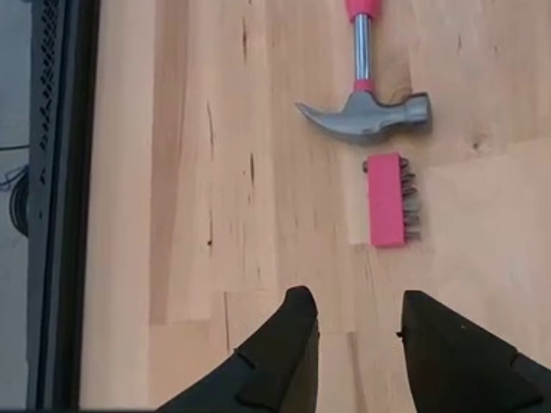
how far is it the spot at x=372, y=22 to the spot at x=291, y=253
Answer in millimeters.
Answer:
Approximately 146 millimeters.
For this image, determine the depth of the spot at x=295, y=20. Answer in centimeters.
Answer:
Approximately 30.5 centimeters.
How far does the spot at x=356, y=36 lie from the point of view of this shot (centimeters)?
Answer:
Approximately 27.2 centimeters.
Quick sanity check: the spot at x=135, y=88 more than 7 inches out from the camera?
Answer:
Yep.
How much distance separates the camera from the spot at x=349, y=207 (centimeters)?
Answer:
Approximately 25.9 centimeters.
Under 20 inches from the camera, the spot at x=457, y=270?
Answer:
Yep.
